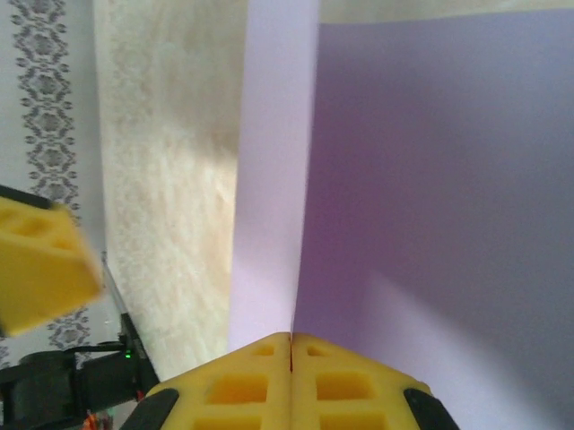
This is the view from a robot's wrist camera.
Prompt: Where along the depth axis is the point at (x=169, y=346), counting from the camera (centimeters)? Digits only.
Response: 34.3

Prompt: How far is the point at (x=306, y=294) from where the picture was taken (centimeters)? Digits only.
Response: 15.2

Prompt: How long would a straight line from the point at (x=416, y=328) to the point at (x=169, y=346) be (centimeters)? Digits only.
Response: 29.6

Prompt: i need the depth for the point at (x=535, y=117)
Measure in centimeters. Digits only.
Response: 7.7

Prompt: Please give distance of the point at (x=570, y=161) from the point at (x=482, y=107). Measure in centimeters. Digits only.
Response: 2.3

